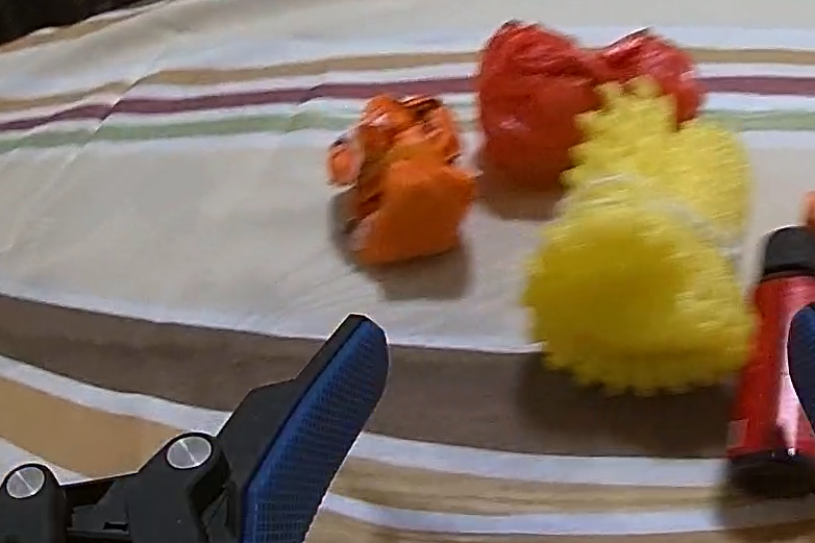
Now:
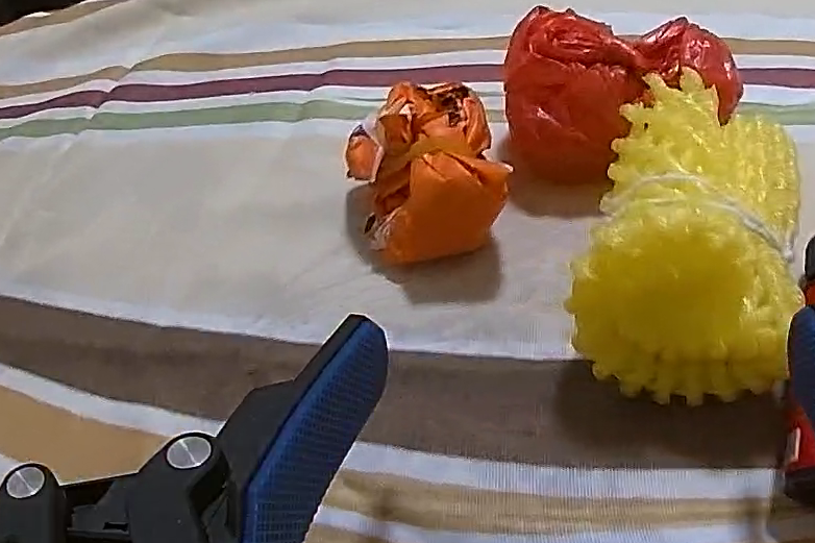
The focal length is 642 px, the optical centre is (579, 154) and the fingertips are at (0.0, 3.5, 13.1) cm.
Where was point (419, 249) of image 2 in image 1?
[394, 250]
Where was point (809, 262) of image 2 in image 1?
[760, 260]
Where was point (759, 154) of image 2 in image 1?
[707, 158]
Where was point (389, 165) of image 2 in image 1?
[367, 172]
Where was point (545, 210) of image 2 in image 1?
[516, 213]
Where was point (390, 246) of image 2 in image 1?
[368, 247]
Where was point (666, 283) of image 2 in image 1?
[609, 280]
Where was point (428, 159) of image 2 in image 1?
[399, 166]
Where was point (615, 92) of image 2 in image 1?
[578, 101]
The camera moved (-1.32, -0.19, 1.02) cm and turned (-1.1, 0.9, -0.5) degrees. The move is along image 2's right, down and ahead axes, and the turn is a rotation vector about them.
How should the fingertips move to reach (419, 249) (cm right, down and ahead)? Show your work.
Same point in image 1: (394, 250)
Lens distortion: too large to triangulate
Estimated depth ≈ 17.1 cm
Right of the camera ≈ -4.4 cm
Down from the camera ≈ 2.6 cm
From the fingertips = (right, down, depth) - fingertips = (-4.4, 2.6, 17.1) - (0.0, 3.5, 13.1) = (-4.4, -0.9, 4.0) cm
If I closed now, would that point be between the fingertips? no
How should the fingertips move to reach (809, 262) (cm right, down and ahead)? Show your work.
Same point in image 1: (760, 260)
Lens distortion: too large to triangulate
Estimated depth ≈ 15.8 cm
Right of the camera ≈ 6.0 cm
Down from the camera ≈ 2.8 cm
From the fingertips = (right, down, depth) - fingertips = (6.0, 2.8, 15.8) - (0.0, 3.5, 13.1) = (6.0, -0.7, 2.7) cm
If I closed now, would that point be between the fingertips? no
